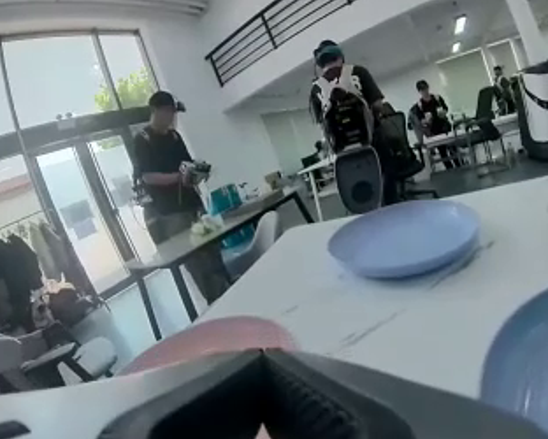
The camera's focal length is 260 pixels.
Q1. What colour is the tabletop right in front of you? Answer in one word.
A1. White

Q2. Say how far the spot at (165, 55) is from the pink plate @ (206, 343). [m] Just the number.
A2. 5.63

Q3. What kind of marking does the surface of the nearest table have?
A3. It has thin grey streaks like the veins in marble.

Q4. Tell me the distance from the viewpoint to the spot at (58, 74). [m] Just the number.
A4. 3.10

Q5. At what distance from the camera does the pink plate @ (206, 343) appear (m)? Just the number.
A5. 0.32

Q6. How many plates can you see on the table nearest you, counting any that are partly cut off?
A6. Three plates

